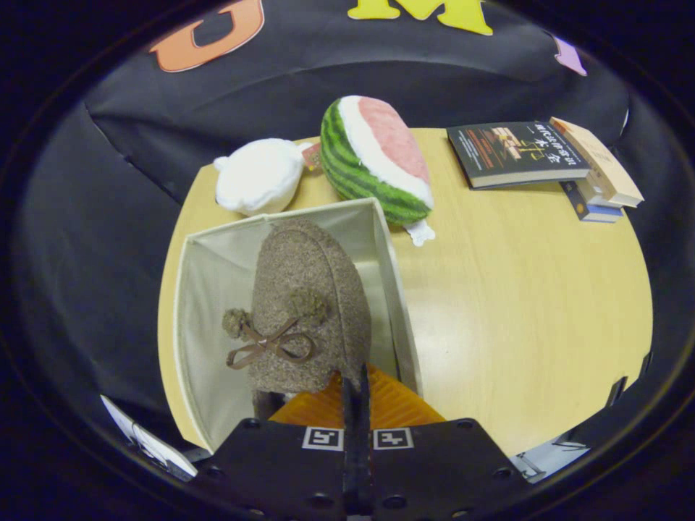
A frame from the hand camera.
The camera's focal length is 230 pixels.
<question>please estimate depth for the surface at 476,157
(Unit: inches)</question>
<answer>I'd say 13.1 inches.</answer>
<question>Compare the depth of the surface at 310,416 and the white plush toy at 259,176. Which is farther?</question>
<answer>The white plush toy at 259,176 lies farther out.</answer>
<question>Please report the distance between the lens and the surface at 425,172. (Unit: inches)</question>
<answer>Around 10.9 inches.</answer>
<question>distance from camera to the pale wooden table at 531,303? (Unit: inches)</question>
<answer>That's 10.3 inches.</answer>
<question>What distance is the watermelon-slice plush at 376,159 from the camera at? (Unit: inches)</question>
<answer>The depth is 10.1 inches.</answer>
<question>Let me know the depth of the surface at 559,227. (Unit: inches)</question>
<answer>It's roughly 11.7 inches from the lens.</answer>
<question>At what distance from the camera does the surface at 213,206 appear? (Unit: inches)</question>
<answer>17.9 inches, roughly.</answer>
